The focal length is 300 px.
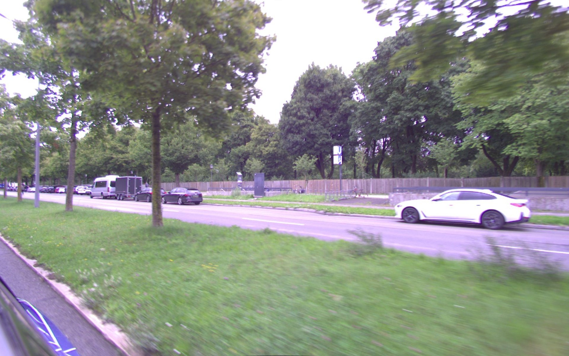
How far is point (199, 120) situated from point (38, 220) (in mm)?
7603

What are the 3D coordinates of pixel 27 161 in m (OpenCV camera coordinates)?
(-16.75, -0.98, 19.59)

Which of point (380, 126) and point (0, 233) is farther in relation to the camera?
point (380, 126)

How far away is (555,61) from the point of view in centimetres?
272

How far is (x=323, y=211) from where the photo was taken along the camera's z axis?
1764 cm

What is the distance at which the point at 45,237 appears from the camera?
270 inches

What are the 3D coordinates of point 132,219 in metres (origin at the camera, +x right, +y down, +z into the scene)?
(-5.30, 1.47, 10.62)

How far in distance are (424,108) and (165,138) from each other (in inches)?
1213

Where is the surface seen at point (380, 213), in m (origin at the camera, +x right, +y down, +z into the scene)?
(5.29, 1.90, 15.65)

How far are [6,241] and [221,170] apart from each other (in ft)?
134

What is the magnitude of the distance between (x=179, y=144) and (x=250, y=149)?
1553cm

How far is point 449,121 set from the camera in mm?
29797

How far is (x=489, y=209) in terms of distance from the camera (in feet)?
36.2

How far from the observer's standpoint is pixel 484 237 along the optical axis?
834 cm

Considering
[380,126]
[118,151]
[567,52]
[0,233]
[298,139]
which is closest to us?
[567,52]

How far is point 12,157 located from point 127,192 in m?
14.5

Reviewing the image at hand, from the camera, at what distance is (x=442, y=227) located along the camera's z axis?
10647 mm

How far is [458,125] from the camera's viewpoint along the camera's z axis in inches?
1248

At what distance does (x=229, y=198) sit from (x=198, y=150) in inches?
733

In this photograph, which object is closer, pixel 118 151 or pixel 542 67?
pixel 542 67

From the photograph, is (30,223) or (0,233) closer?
(0,233)

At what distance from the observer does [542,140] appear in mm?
22367

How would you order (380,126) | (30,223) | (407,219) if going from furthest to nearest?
(380,126), (407,219), (30,223)
